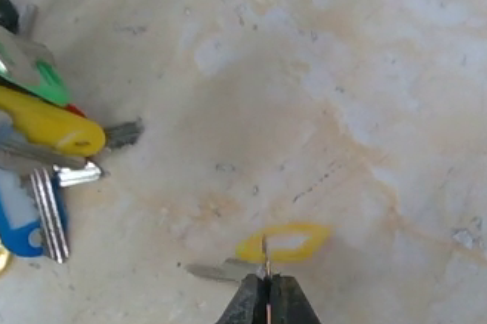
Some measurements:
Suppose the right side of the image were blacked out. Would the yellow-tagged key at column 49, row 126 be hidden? No
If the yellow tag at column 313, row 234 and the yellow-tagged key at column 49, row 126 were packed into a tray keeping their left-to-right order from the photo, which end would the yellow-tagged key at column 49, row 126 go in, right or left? Left
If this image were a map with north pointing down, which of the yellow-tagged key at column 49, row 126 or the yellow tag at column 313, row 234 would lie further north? The yellow tag
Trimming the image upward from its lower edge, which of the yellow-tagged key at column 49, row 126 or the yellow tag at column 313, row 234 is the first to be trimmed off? The yellow tag
